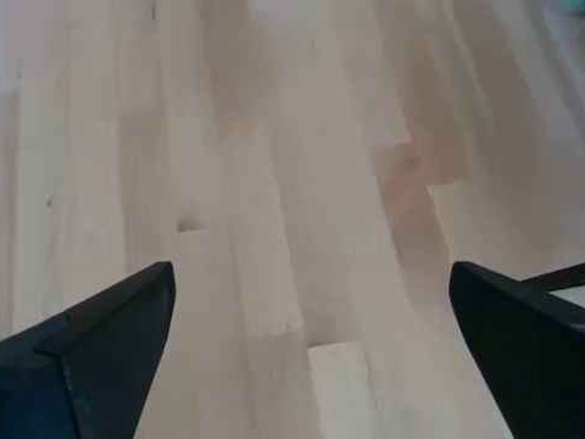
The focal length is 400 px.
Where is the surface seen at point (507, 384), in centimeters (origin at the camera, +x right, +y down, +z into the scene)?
(4.7, 3.6, 8.7)

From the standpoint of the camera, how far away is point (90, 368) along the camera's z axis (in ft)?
0.21

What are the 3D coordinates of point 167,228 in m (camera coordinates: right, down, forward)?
(-0.110, 0.008, 0.345)

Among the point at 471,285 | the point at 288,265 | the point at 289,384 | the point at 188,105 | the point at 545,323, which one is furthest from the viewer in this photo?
the point at 188,105

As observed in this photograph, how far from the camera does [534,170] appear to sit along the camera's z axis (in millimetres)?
391

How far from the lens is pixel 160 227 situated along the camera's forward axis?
344 millimetres

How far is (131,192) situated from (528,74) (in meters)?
0.42

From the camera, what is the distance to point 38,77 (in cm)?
38.3

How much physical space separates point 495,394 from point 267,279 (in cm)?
25.6

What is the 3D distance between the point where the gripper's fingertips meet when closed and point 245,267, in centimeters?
23.6

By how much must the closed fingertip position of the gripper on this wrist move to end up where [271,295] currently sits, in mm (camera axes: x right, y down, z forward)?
(-25, 45, 224)

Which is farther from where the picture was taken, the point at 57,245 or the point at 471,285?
the point at 57,245

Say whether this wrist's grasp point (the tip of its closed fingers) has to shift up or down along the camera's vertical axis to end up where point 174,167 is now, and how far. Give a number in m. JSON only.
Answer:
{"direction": "up", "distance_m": 0.067}

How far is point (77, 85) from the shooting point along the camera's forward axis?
38.3 centimetres

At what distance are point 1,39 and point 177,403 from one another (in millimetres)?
400

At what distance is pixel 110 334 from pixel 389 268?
0.30 m

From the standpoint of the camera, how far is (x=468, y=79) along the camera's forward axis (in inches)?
16.52

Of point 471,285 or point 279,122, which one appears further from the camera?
point 279,122

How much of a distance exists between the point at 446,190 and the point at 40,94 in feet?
1.32

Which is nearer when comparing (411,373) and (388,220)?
(411,373)

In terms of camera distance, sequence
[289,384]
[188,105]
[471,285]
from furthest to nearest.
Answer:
[188,105] > [289,384] > [471,285]

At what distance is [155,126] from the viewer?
375 millimetres

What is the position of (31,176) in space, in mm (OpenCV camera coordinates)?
(-238, -39, 351)

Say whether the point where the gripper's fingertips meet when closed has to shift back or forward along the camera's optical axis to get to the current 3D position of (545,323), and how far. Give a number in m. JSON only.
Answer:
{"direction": "back", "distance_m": 0.034}

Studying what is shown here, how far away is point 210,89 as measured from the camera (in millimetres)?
393

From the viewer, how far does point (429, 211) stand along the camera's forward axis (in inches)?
14.52

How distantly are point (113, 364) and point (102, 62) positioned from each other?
40.3 cm
